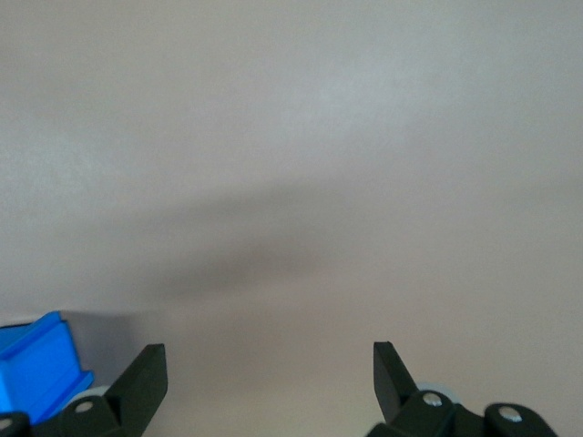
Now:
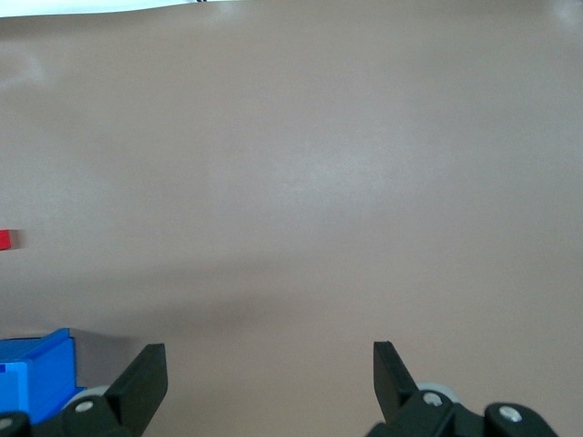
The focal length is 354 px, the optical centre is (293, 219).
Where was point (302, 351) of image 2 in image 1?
[330, 316]
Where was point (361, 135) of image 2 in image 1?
[386, 28]
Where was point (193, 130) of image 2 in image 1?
[158, 51]
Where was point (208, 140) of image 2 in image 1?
[179, 62]
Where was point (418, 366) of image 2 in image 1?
[473, 322]
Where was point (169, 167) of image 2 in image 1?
[136, 106]
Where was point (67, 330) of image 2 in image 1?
[57, 314]
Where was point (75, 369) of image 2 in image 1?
[76, 352]
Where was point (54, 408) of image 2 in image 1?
[55, 400]
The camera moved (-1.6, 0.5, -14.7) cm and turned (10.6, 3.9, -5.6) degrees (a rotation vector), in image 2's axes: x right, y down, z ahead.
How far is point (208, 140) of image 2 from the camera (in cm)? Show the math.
In image 1: (179, 62)
Lens distortion: small
Corrected for the turn = (179, 62) rotated by (-10.6, -3.9, 5.6) degrees = (172, 122)
Disparity in x = 172 - 208 = -36 px
Pixels from centre = 172 - 293 = -121 px
Depth = (focal length * move right - pixels from centre * move ahead) / disparity = (354 * (-1.6) - (-121) * (-14.7)) / (-36) = (-566.4 - 1778.7) / (-36) = -2345.1 / (-36) = 65.1 cm
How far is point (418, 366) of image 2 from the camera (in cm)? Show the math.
In image 1: (473, 322)
Lens distortion: small
Corrected for the turn = (473, 322) rotated by (-10.6, -3.9, 5.6) degrees = (442, 411)
Disparity in y = 411 - 366 = 45 px
Pixels from centre = 411 - 219 = 192 px
Depth = (focal length * move down - pixels from centre * move ahead) / disparity = (354 * 0.5 - 192 * (-14.7)) / 45 = (177 - (-2822.4)) / 45 = 2999.4 / 45 = 66.7 cm
